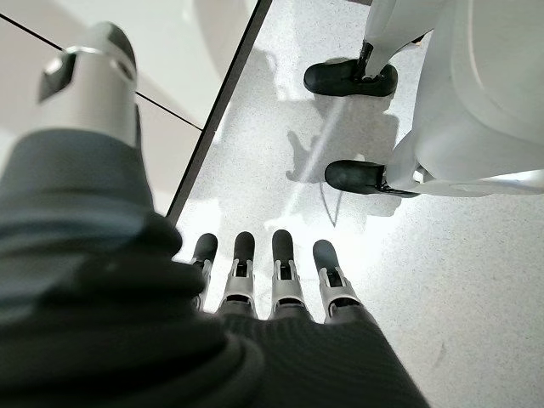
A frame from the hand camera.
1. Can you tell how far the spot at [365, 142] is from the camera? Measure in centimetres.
58 centimetres
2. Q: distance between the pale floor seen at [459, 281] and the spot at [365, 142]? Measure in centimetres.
33 centimetres
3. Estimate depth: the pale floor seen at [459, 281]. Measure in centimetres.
54 centimetres
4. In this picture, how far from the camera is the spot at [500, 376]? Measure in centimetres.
52 centimetres
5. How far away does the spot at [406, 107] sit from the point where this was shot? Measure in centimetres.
58 centimetres
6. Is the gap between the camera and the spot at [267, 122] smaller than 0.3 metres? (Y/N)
N
